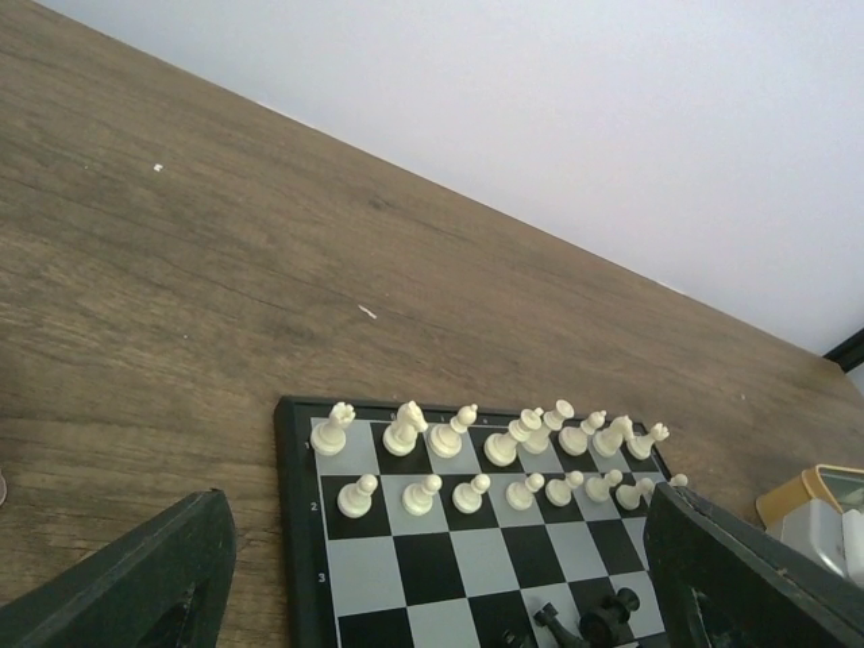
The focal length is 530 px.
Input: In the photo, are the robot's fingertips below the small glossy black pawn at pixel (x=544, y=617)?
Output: no
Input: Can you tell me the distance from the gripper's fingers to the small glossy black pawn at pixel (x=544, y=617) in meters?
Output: 0.19
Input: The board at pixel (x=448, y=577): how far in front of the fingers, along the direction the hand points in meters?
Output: 0.10
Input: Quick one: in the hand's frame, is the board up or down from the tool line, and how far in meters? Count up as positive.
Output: -0.14
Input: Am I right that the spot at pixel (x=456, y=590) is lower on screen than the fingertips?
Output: yes
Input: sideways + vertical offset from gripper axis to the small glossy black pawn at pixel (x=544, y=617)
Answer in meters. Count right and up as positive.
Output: 0.05, -0.16
